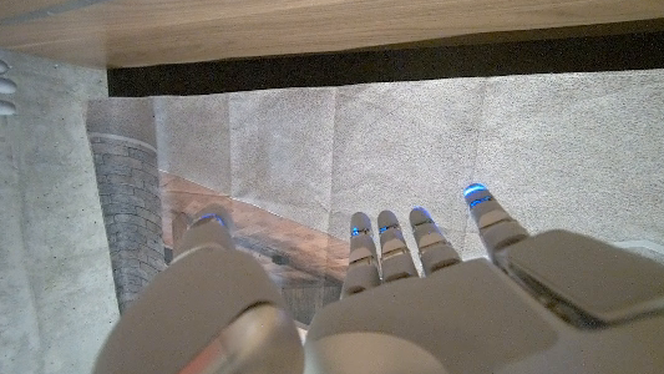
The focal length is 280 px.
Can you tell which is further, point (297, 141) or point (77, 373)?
point (77, 373)

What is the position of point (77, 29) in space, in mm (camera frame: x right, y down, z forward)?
(-448, -254, 497)

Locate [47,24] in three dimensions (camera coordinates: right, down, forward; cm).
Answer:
(-48.7, -25.5, 48.3)

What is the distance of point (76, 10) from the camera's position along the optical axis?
0.418 meters

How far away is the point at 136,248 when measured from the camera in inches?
29.01

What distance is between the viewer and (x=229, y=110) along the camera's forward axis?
56.1 cm

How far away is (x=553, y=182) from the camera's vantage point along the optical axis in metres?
0.361

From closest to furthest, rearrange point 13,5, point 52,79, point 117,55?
point 13,5 → point 117,55 → point 52,79

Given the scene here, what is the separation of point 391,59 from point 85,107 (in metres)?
0.863

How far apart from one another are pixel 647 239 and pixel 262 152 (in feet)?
1.838

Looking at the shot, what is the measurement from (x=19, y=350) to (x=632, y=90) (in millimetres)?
1289

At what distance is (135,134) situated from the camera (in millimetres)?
687

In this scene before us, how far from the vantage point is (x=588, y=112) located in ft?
1.134

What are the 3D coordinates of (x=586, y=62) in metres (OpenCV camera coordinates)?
(0.314, -0.140, 0.362)

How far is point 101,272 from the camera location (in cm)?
83.5

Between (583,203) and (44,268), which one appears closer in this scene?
(583,203)

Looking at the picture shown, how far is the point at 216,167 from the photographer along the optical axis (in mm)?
591

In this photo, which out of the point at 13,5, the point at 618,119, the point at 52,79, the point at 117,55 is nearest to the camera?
the point at 618,119

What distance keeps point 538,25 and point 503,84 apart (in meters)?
0.071

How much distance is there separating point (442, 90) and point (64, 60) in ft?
3.032

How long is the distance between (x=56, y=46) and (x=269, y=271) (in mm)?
641

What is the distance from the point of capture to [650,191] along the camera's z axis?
326 mm

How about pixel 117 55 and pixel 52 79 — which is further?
pixel 52 79
